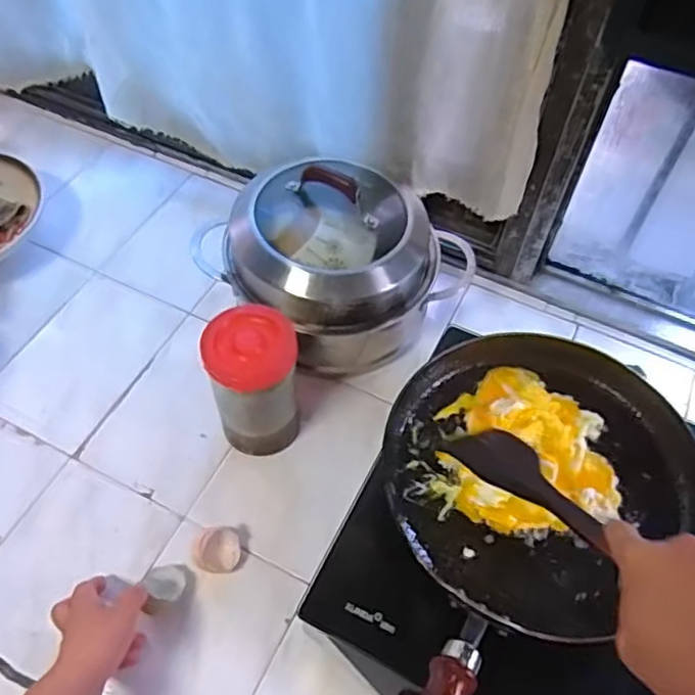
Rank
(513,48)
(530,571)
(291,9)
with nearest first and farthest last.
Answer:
1. (530,571)
2. (513,48)
3. (291,9)

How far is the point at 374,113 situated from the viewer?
28.74 inches

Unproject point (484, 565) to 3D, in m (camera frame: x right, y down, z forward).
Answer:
(0.116, 0.185, 0.551)

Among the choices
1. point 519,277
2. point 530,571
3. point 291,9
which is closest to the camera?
point 530,571

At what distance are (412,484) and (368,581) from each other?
0.092m

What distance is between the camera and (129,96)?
853 mm

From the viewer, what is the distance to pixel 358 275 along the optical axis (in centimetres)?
69.5

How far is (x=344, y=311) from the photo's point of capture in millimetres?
678

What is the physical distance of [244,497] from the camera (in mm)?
687

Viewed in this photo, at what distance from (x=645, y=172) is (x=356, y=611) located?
22.95 inches

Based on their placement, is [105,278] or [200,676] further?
[105,278]

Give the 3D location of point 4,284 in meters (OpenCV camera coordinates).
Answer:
(-0.423, -0.078, 0.803)

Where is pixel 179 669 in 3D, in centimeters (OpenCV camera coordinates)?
(-15.2, 29.1, 58.6)

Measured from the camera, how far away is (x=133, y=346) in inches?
30.67

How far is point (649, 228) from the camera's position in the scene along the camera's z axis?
0.798m

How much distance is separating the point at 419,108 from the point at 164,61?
1.084 feet

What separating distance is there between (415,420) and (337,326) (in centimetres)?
14.1

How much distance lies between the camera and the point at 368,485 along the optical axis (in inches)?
24.17

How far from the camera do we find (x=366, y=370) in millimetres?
762

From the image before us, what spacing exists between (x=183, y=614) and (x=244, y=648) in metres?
0.065

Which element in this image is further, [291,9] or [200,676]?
[291,9]

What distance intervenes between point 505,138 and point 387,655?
505 millimetres

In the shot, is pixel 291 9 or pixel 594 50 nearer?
pixel 594 50
